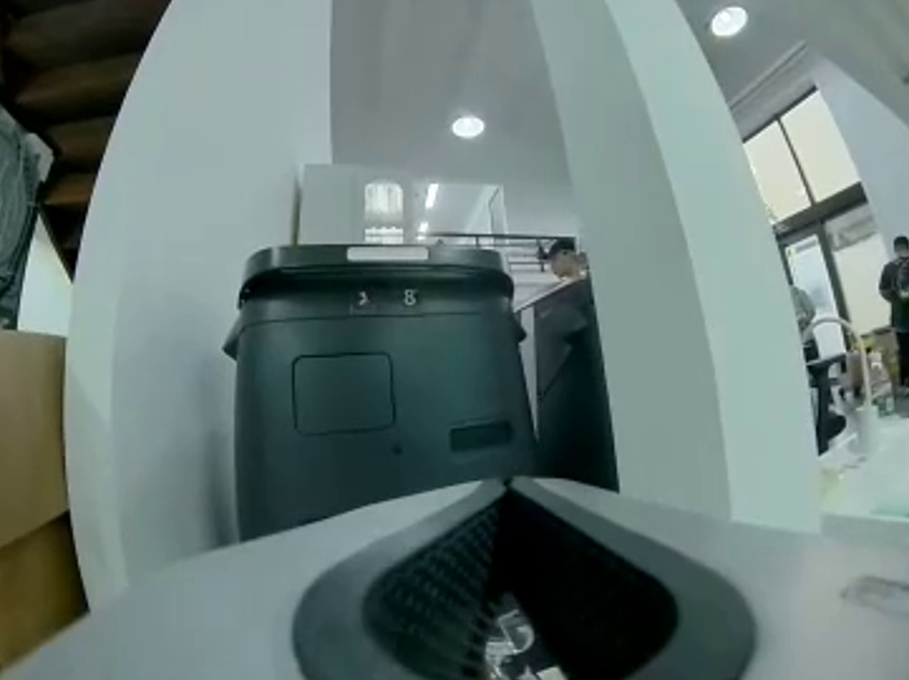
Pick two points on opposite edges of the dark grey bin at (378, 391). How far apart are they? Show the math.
True size ≈ 48.9 cm
Edge pixels: (238, 394), (519, 371)
Size in the image = √((519 - 238)² + (394 - 371)²) = 282 px
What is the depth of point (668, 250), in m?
0.48
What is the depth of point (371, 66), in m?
4.38
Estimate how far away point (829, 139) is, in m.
3.91
